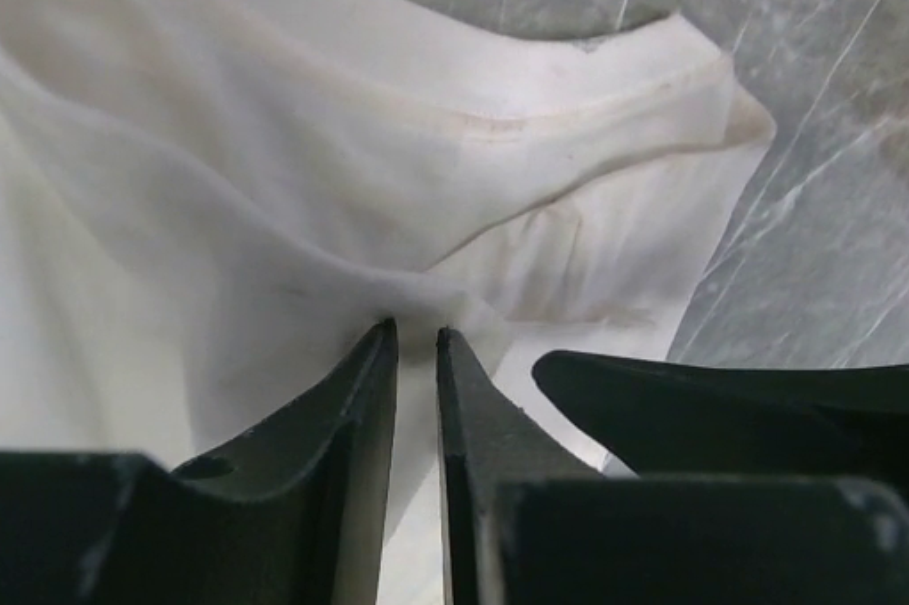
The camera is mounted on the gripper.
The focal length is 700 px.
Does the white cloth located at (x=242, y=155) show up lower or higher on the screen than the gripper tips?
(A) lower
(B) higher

(B) higher

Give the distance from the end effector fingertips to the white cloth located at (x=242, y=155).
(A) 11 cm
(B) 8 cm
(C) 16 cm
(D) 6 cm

(D) 6 cm

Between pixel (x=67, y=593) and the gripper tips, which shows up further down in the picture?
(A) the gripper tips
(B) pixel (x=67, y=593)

(B) pixel (x=67, y=593)

